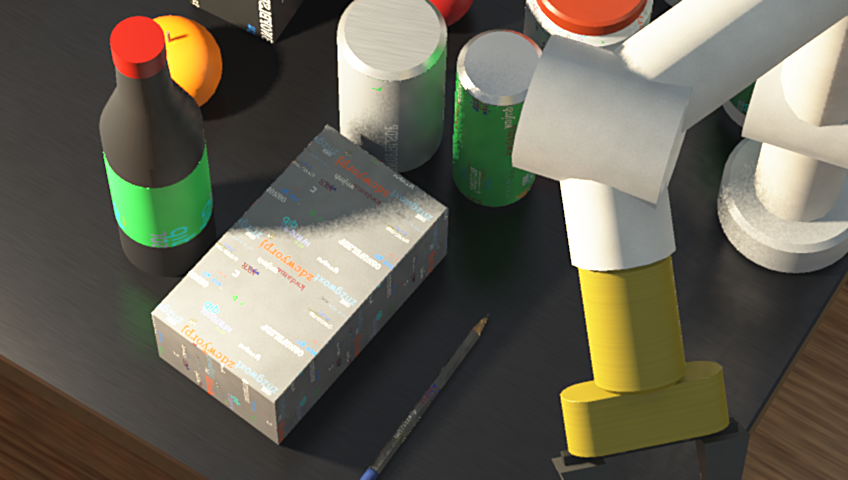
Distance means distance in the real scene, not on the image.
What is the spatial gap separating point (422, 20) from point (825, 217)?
279 millimetres

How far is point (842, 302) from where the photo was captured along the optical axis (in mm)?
2486

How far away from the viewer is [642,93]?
1.288 meters

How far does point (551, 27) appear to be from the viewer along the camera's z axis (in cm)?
162.0

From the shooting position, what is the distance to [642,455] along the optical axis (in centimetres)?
157.8

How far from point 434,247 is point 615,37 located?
0.564 feet

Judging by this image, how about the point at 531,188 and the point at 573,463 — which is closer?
the point at 573,463

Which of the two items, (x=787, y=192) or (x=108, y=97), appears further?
(x=108, y=97)

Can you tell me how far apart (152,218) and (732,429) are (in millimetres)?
394

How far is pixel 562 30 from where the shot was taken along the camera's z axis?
1.617 m

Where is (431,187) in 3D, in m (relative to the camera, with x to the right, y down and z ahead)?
(0.005, -0.033, 1.661)

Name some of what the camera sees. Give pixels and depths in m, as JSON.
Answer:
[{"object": "pencil", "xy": [424, 401], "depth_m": 1.585}, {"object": "box", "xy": [301, 283], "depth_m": 1.559}]

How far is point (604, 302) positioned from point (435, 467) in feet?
0.925

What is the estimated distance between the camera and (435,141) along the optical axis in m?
1.655

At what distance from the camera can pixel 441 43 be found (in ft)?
5.150

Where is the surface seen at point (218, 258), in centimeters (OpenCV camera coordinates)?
(-12.3, 1.1, 156.6)

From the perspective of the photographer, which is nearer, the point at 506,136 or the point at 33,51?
the point at 506,136

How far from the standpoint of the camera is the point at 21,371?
160.1 cm
